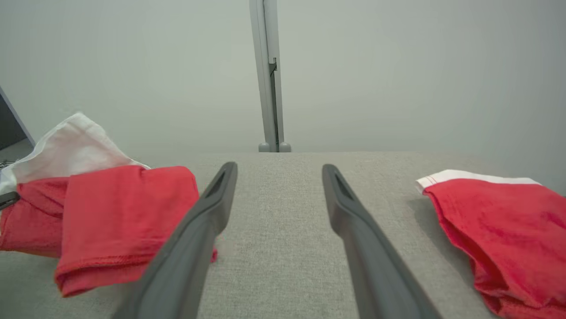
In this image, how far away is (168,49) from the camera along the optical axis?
0.590 m

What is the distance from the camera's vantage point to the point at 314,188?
0.300m

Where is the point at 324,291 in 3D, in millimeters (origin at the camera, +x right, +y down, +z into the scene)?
(36, 114, 180)

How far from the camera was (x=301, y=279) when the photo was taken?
18.9 centimetres

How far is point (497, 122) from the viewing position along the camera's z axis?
0.576 meters

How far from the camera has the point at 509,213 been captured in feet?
0.622

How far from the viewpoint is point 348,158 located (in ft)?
1.230

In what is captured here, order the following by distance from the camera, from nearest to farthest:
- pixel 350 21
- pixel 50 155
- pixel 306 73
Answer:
pixel 50 155, pixel 350 21, pixel 306 73

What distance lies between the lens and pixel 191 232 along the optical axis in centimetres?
6.9

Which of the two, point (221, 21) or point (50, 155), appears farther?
point (221, 21)

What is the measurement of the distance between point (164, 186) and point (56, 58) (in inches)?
31.46

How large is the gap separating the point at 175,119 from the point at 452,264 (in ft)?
2.452

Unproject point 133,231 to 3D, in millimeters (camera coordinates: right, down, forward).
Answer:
(-127, 64, 181)

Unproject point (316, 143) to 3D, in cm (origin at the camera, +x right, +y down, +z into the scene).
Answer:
(10.9, -4.2, 68.0)

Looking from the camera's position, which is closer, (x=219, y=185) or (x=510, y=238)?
(x=219, y=185)

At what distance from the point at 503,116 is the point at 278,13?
2.173 ft

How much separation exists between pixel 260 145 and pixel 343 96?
29.4cm

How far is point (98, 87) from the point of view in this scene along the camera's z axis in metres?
0.673

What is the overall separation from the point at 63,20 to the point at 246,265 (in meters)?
0.861

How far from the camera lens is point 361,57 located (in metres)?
0.541

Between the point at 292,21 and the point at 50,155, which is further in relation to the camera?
the point at 292,21

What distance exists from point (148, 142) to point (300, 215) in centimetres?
71.7

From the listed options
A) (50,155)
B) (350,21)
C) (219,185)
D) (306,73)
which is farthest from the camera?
(306,73)
